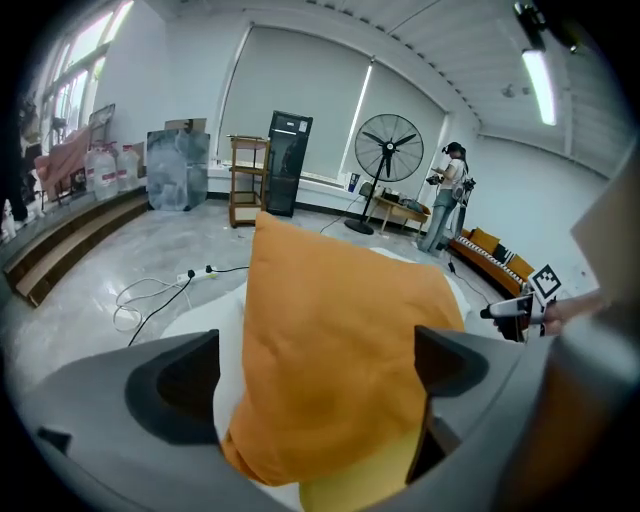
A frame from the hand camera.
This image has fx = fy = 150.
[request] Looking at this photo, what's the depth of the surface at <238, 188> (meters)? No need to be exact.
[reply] 1.6 metres
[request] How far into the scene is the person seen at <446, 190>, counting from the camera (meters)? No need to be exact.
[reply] 1.5 metres
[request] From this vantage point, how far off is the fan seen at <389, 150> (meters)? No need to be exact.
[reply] 1.4 metres
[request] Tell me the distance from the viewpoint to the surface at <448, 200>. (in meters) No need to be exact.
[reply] 1.5 metres
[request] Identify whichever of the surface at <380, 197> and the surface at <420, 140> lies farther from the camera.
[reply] the surface at <380, 197>
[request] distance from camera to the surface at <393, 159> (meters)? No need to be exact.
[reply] 1.4 metres
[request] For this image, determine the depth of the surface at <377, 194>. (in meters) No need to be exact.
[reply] 2.2 metres
